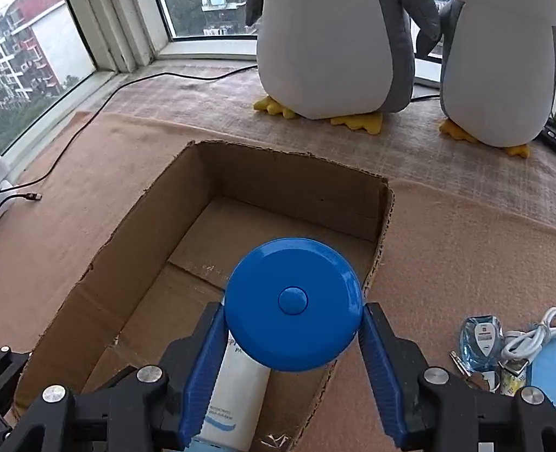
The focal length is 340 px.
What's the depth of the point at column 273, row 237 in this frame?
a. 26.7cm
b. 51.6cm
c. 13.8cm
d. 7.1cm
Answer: a. 26.7cm
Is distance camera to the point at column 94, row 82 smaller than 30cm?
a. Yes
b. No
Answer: b. No
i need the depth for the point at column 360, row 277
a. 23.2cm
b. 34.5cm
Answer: a. 23.2cm
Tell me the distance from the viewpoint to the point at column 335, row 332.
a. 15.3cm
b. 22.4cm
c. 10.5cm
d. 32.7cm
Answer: c. 10.5cm
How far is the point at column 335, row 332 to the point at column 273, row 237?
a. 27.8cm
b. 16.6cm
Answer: b. 16.6cm
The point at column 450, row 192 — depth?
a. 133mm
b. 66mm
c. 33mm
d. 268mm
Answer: d. 268mm
